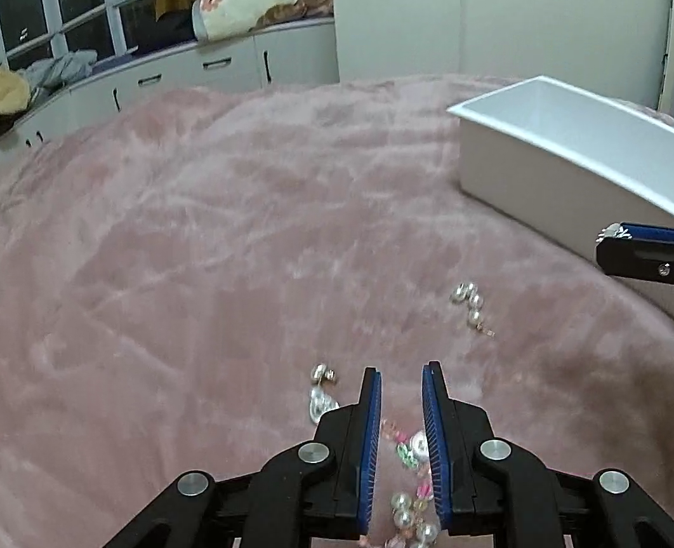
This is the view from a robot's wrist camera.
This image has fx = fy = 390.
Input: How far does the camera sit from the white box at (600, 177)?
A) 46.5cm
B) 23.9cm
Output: B
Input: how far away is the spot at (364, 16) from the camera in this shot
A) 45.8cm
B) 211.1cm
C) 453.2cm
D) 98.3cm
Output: D
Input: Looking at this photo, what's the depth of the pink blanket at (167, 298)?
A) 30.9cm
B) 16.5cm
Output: A
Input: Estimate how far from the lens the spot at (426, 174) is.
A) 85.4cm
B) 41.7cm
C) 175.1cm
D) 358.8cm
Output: B
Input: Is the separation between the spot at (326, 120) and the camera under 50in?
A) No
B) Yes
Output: B
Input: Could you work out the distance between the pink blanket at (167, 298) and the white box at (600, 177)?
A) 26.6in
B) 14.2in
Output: B
